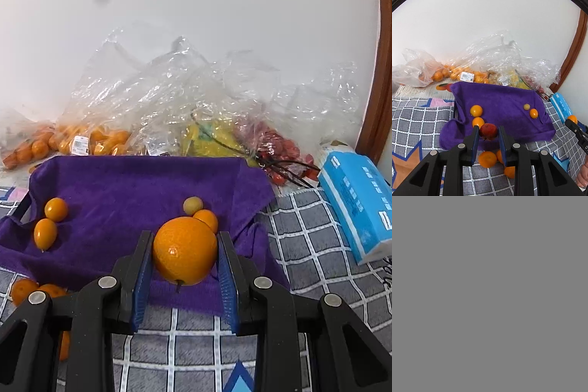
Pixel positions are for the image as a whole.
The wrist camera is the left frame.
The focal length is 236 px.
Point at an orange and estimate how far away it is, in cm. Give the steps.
Pixel: (185, 251)
Endpoints: (152, 251), (217, 251)
Apparent span = 217 - 152 = 65 px
True span ≈ 2.9 cm
Distance from the camera = focal length · true span / apparent span = 236 · 2.9 / 65 = 10.5 cm
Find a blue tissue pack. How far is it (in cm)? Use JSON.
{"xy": [366, 209], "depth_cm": 21.5}
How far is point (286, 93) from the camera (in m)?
0.410
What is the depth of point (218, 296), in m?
0.193
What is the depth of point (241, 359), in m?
0.160
